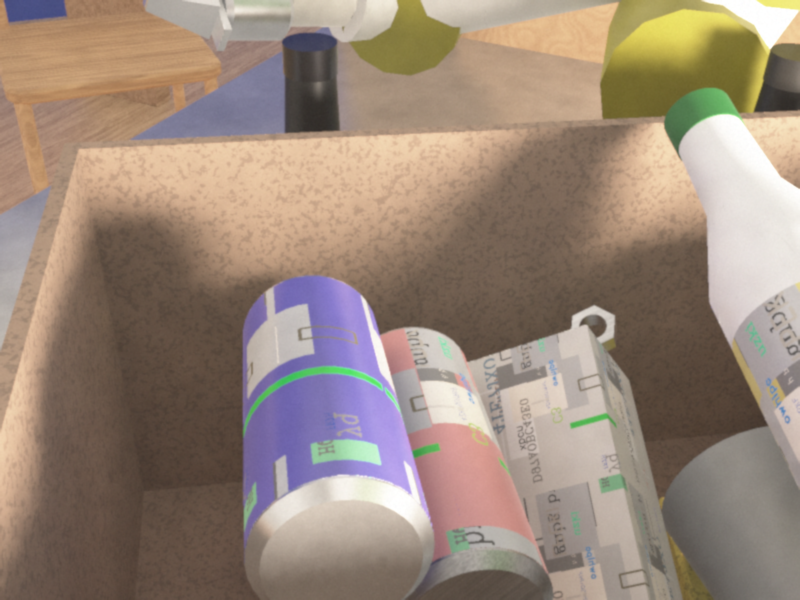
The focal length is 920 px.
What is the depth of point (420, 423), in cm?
33.0
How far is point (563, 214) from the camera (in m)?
0.47
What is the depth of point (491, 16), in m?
0.72
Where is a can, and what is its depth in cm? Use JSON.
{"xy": [326, 453], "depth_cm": 25.3}
